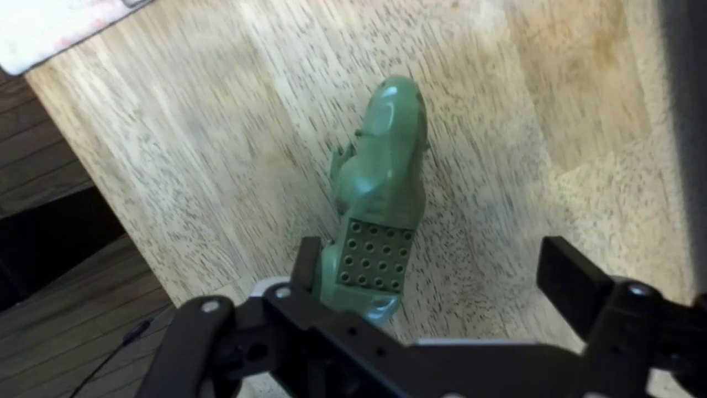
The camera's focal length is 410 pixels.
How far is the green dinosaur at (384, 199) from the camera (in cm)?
18.7
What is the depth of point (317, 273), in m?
0.138
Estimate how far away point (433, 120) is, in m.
0.223
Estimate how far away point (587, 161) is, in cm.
24.2
